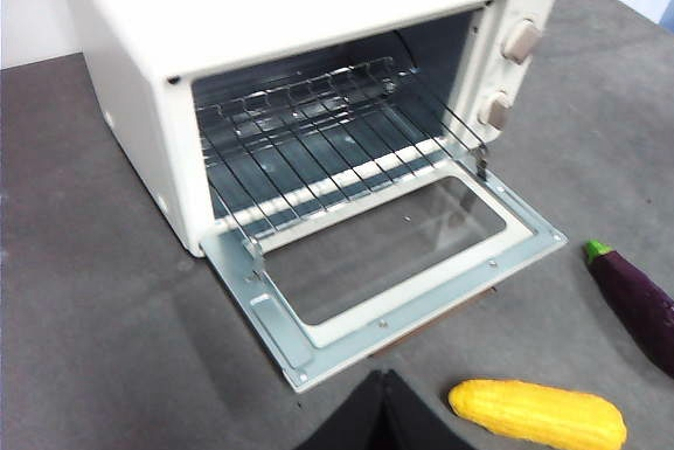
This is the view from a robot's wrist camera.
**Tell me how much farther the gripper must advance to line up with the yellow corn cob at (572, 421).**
229 mm.

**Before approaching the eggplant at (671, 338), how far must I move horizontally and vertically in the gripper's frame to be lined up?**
248 mm right; 137 mm down.

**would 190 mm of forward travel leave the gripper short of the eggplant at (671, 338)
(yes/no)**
Yes.

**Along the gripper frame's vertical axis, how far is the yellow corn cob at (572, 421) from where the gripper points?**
165 mm down.

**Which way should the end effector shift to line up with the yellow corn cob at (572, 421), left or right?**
Right.

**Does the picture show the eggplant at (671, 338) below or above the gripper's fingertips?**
Above.

